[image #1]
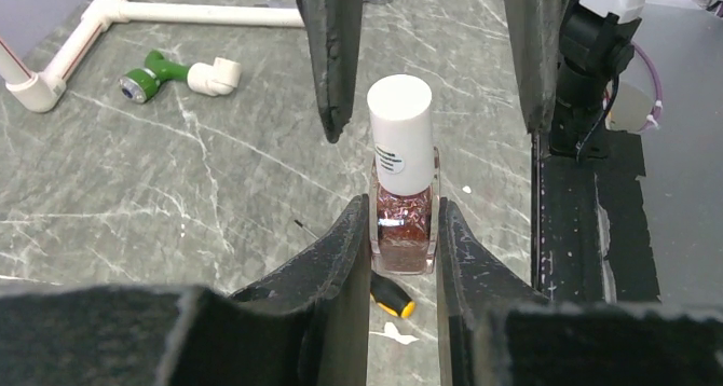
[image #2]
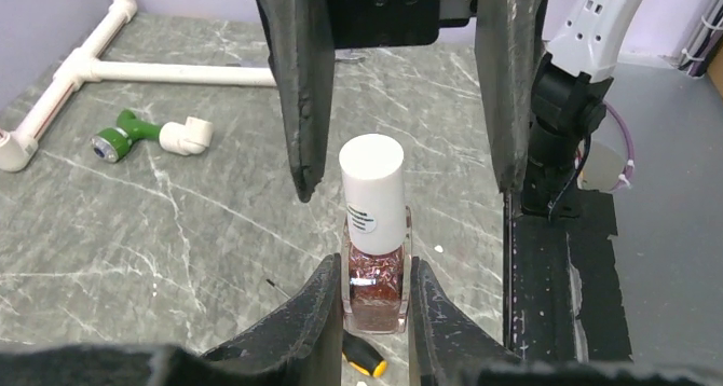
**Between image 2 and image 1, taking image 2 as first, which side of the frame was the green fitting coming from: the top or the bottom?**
the bottom

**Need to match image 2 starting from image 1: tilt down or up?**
up

